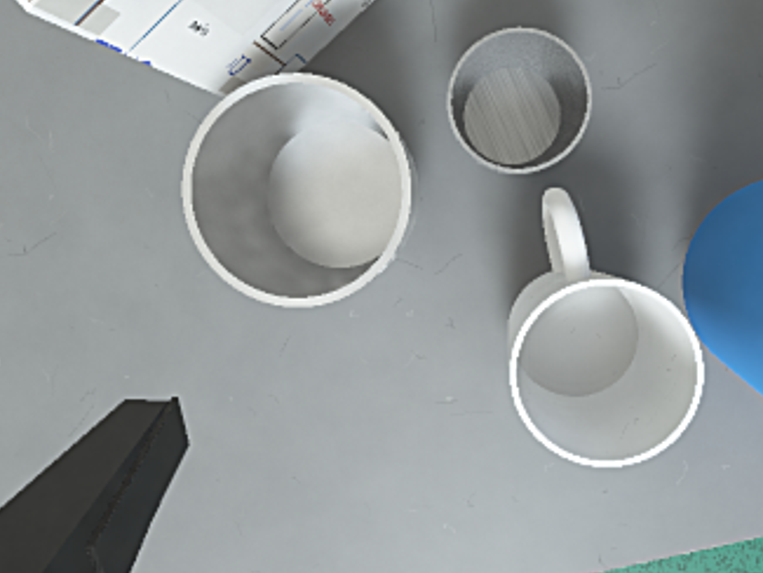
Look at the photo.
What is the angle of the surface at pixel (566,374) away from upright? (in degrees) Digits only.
90
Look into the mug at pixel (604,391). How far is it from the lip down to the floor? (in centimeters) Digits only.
6.9
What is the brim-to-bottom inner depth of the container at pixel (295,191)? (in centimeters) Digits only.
7.5
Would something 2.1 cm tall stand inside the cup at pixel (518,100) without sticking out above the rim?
Yes.
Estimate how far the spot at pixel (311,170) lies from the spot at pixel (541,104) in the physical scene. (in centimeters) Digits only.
12.2
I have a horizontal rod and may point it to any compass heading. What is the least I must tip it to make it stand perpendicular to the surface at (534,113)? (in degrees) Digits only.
90
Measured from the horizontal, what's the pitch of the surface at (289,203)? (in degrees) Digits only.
0
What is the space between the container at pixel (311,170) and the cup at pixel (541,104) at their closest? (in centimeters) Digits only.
2.1
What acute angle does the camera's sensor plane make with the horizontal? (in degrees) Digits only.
12
